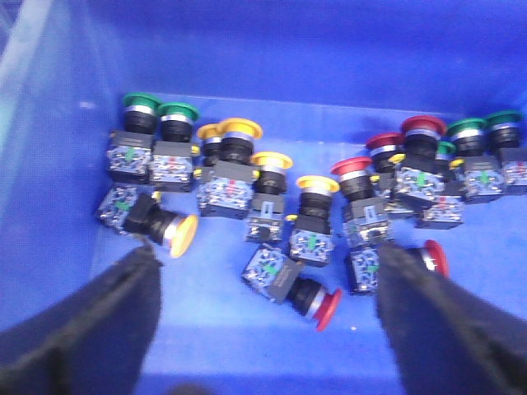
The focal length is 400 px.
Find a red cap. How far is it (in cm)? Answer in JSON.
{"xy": [356, 164], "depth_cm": 35.8}
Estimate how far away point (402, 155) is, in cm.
34.2
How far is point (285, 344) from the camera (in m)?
0.329
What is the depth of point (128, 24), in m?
0.313
